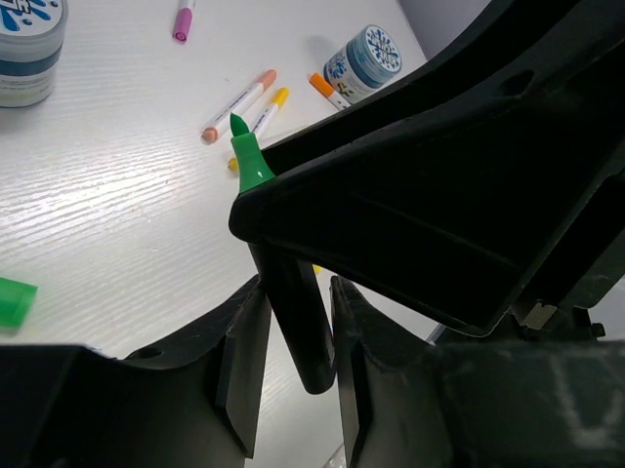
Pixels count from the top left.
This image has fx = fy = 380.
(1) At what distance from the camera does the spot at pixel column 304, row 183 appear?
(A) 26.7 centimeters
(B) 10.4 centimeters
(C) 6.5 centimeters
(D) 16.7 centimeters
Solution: B
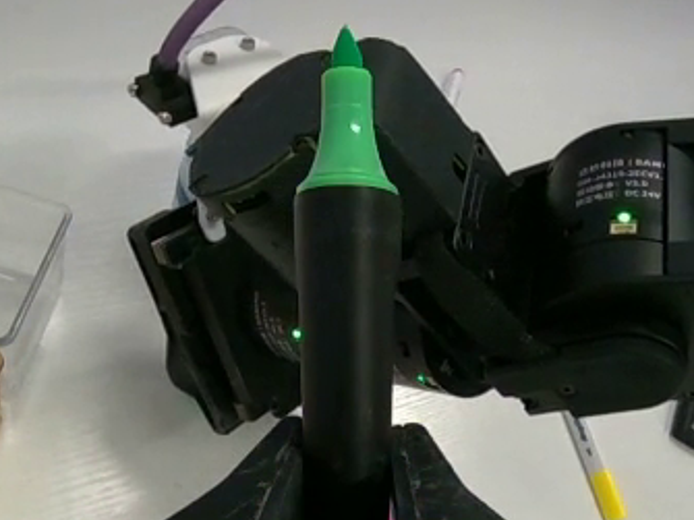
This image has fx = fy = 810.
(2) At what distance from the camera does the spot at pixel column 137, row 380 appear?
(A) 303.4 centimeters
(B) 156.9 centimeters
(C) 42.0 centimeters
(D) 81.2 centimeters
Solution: C
